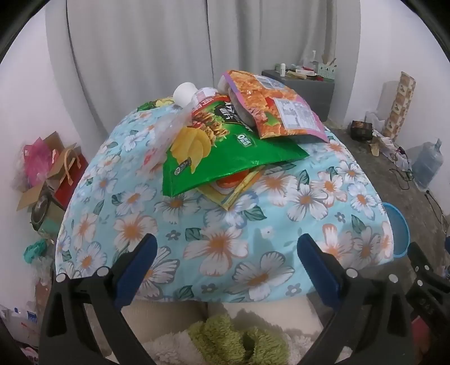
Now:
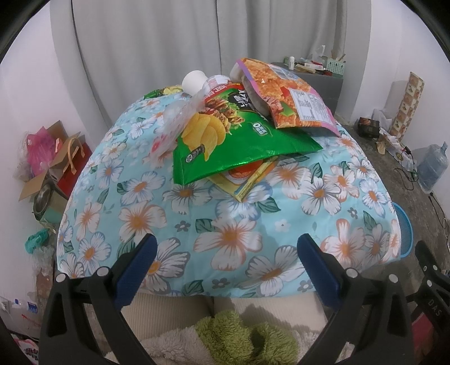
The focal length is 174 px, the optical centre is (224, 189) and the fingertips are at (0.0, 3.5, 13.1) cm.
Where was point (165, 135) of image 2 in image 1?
[156, 148]
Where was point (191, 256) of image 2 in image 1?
[181, 263]
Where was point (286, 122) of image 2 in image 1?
[271, 132]
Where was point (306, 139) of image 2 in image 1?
[292, 147]
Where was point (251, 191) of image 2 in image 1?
[238, 201]
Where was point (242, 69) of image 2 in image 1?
[227, 81]
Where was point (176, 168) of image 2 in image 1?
[165, 180]
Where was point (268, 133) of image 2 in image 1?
[252, 143]
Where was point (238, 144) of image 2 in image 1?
[223, 155]
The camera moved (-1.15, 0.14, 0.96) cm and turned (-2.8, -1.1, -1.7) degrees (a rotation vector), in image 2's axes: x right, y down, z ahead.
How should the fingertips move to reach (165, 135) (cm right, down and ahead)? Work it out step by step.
Match in image 1: (156, 148)
Lens distortion: small
Corrected for the turn = (156, 148) rotated by (2.8, 1.1, 1.7) degrees = (160, 137)
Disparity in x = 160 - 165 = -5 px, too small to triangulate
Depth by eye ≈ 25.0 cm
Right of the camera ≈ -9.3 cm
Down from the camera ≈ -8.4 cm
From the fingertips = (right, down, depth) - fingertips = (-9.3, -8.4, 25.0) - (0.0, 3.5, 13.1) = (-9.3, -11.9, 11.9) cm
If I closed now, would that point be between the fingertips? no
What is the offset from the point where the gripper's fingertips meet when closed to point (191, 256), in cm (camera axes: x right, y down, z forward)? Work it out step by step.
Match in image 1: (181, 263)
Lens distortion: small
Corrected for the turn = (181, 263) rotated by (2.8, 1.1, 1.7) degrees = (183, 252)
Disparity in x = 183 - 191 = -8 px, too small to triangulate
Depth by eye ≈ 16.4 cm
Right of the camera ≈ -3.4 cm
Down from the camera ≈ 6.9 cm
From the fingertips = (right, down, depth) - fingertips = (-3.4, 6.9, 16.4) - (0.0, 3.5, 13.1) = (-3.4, 3.4, 3.3) cm
If I closed now, would that point be between the fingertips? no
